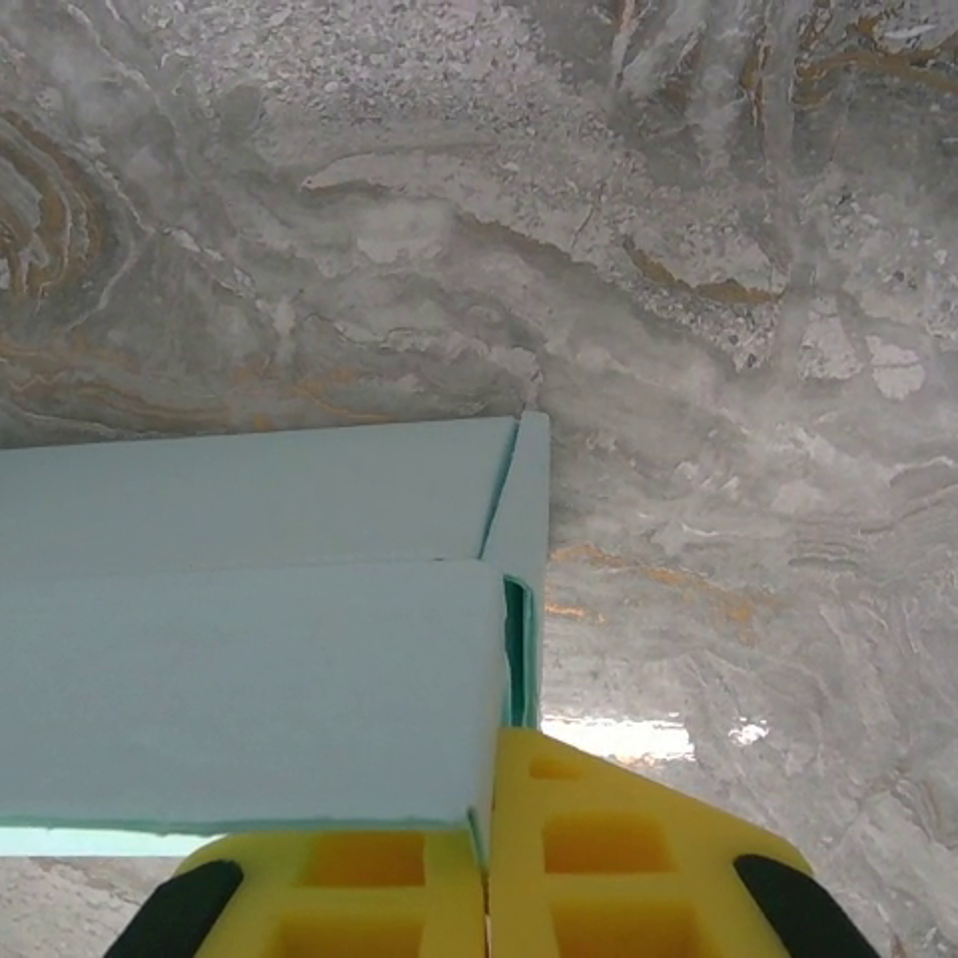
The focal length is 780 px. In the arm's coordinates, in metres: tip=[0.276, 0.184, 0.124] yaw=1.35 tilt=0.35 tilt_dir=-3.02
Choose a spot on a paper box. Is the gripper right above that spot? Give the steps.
Paper box: at (174, 679)
Spot straight below the gripper: (534, 567)
Offset right in the image ≈ -0.031 m
Offset up in the image ≈ 0.017 m (as if seen from straight overhead; perspective puts the point's pixel below the landing spot)
Image right, in the arm's axes = (cos(yaw), sin(yaw)) = (cos(1.35), sin(1.35)) = (0.219, 0.976)
Image up, in the arm's axes = (-sin(yaw), cos(yaw)) = (-0.976, 0.219)
Move = offset right × image right + offset up × image up = -0.031 × (0.219, 0.976) + 0.017 × (-0.976, 0.219) = (-0.023, -0.027) m
Goal = tip + move = (0.276, 0.184) + (-0.023, -0.027) = (0.253, 0.157) m
Length of the move = √((-0.023)² + (-0.027)²) = 0.035 m
Lined up (within 0.02 m)? 0.035 ≥ 0.02, so no
